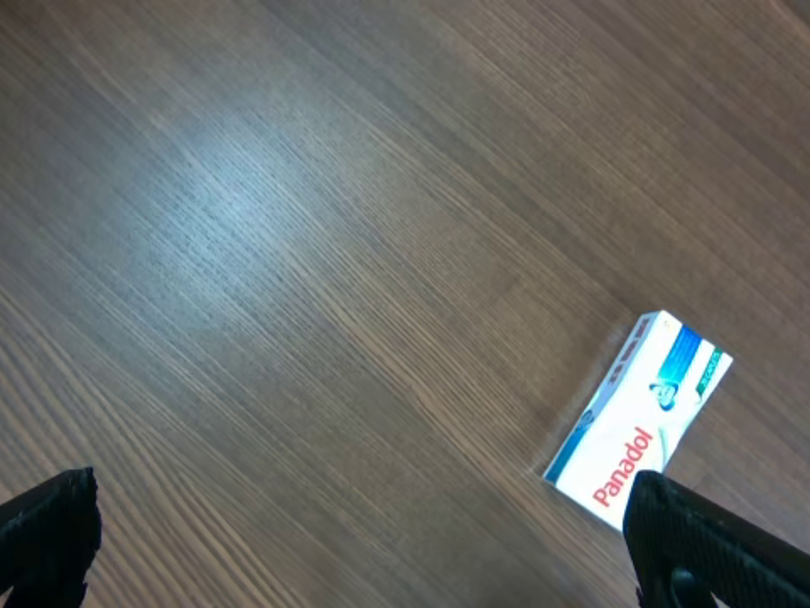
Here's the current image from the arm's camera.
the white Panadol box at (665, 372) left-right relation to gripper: Right.
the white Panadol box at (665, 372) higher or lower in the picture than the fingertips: Higher.
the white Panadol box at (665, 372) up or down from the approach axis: Down.
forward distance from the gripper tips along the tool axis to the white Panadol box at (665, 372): 190 millimetres.
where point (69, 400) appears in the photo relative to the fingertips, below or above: Above.
